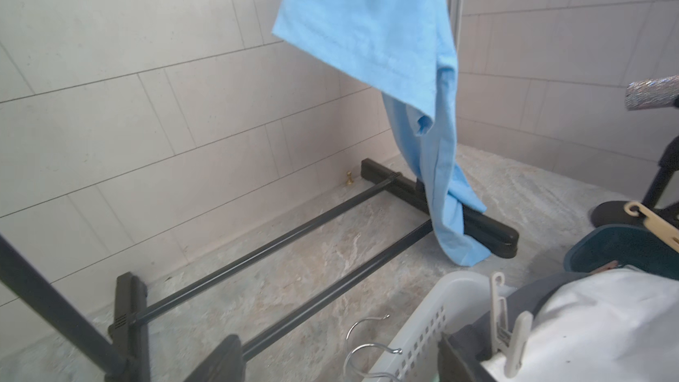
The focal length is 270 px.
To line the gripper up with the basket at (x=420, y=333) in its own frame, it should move 3.1 inches to the right and 5.8 inches down.
